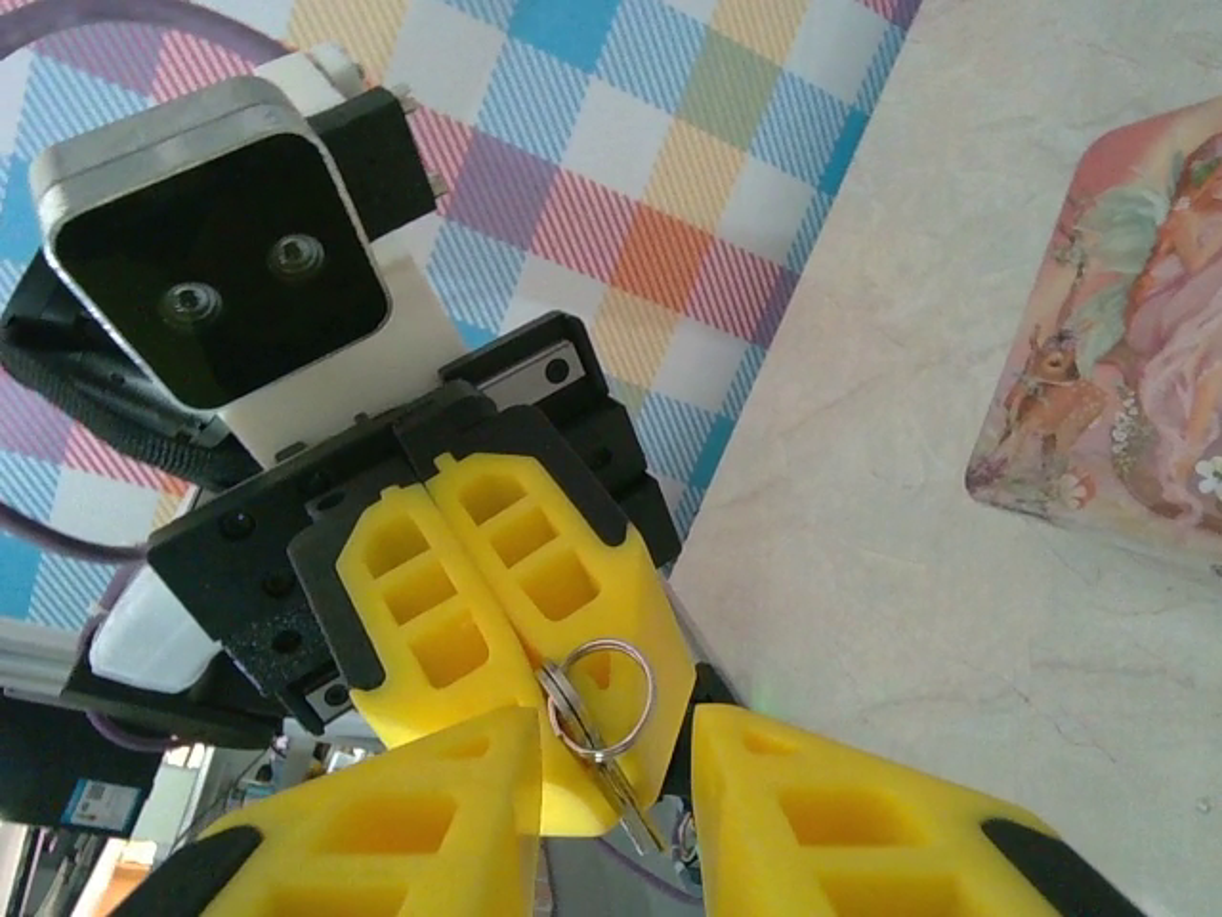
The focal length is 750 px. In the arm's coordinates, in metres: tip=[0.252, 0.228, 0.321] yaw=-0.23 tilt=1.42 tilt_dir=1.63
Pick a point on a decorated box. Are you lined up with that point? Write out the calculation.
Decorated box: pixel (1106, 344)
Spot straight below the gripper: right of the picture
Gap right in the picture: about 0.013 m (measured parallel to the ground, though from here the point appears left of the landing spot)
Gap up in the picture: about 0.207 m
Picture right, in the arm's axes = (cos(yaw), sin(yaw)) = (cos(-0.23), sin(-0.23)) = (0.974, -0.228)
Picture up, in the arm's axes = (-sin(yaw), cos(yaw)) = (0.228, 0.974)
Move = gap right * picture right + gap up * picture up = 0.013 * (0.974, -0.228) + 0.207 * (0.228, 0.974) = (0.060, 0.199) m
New position = tip + move = (0.252, 0.228) + (0.060, 0.199) = (0.312, 0.427) m
Distance to move = sqrt(0.060^2 + 0.199^2) = 0.208 m
Lined up (within 0.02 m)? 0.208 >= 0.02, so no
